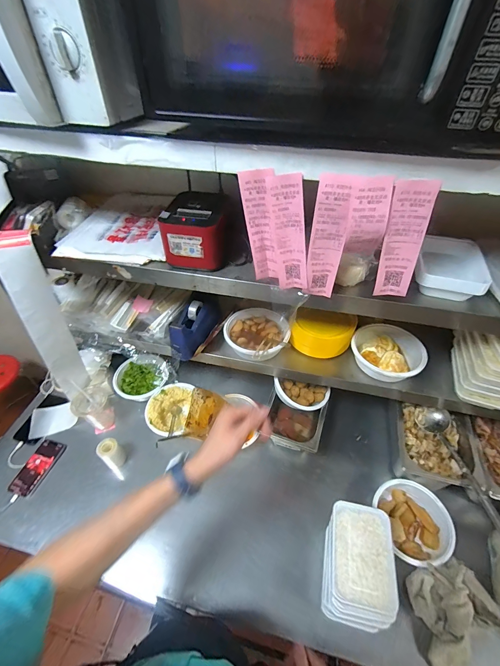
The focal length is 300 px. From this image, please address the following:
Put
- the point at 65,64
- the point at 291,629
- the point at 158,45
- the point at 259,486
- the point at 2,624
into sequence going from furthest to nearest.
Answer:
the point at 259,486 → the point at 291,629 → the point at 65,64 → the point at 158,45 → the point at 2,624

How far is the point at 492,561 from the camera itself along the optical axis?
2.147 feet

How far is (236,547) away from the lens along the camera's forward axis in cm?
69.7

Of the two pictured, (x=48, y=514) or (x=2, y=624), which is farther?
(x=48, y=514)

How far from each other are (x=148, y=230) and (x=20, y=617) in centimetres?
66.8

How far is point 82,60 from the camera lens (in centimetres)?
40.2

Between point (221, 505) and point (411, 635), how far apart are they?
17.99 inches

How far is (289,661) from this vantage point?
1.621ft

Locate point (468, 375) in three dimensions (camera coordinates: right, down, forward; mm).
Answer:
(471, 91, 653)

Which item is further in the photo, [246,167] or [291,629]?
[291,629]

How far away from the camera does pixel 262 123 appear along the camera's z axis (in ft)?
1.38

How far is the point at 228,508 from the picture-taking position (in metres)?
0.76

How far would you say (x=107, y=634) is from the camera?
114.1 cm

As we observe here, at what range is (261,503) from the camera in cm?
77.2

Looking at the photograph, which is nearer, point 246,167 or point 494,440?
point 246,167

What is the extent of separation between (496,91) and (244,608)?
0.91m

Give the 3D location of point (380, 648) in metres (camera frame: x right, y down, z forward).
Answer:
(0.259, 0.630, 0.604)

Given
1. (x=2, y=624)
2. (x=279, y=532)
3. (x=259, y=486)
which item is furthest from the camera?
(x=259, y=486)

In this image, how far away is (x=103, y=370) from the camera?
96.0 centimetres

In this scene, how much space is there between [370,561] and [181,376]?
666 mm

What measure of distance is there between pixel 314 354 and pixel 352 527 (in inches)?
15.34

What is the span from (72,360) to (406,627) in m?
0.98

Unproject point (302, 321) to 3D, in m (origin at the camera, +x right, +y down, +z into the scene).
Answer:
(0.134, -0.029, 0.767)
